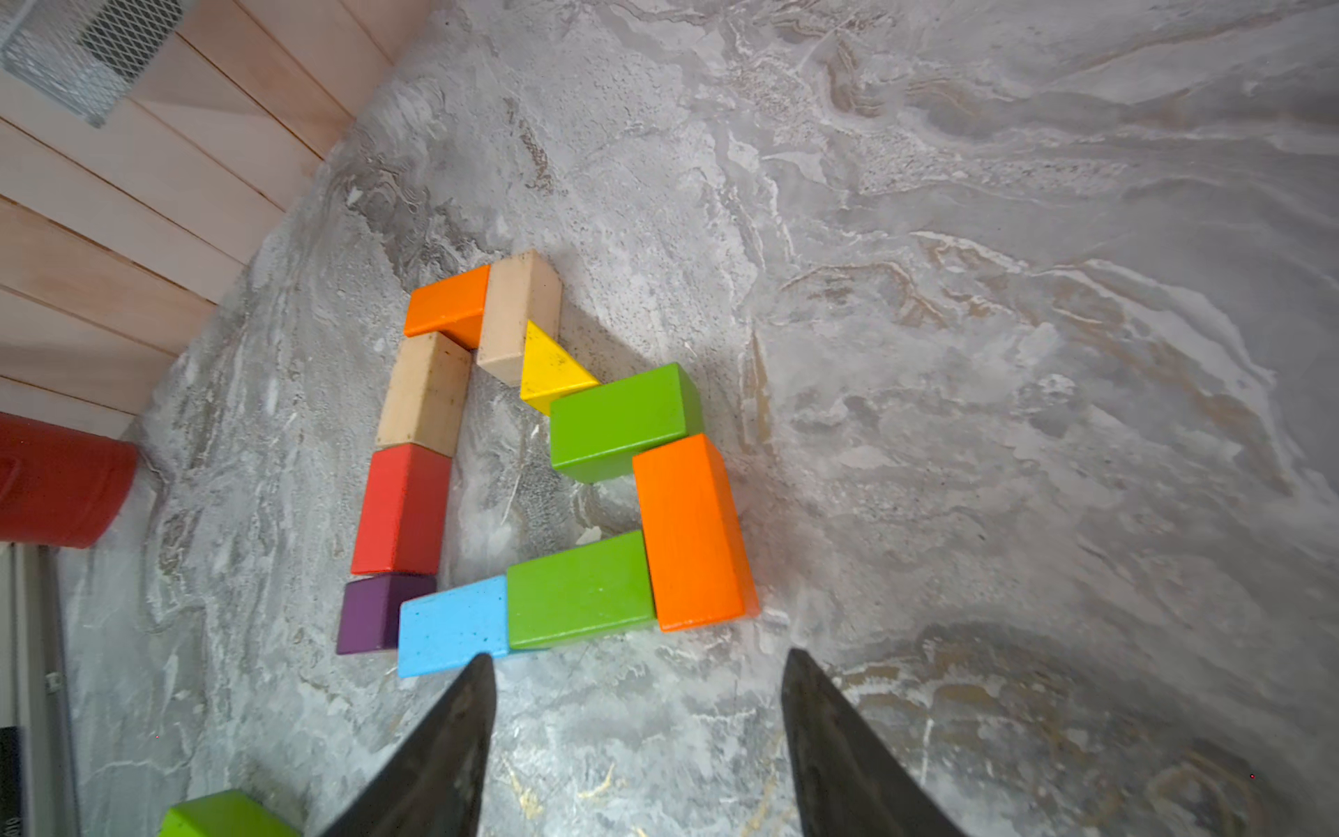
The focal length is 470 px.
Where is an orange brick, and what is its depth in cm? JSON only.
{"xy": [704, 591], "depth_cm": 15.3}
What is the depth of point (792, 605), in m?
0.168
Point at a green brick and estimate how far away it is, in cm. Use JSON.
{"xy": [625, 416], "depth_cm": 18.8}
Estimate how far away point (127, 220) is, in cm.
43.1
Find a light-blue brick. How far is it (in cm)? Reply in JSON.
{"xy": [453, 623], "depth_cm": 19.1}
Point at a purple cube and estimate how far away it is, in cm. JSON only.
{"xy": [374, 597], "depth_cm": 21.2}
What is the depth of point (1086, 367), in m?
0.155
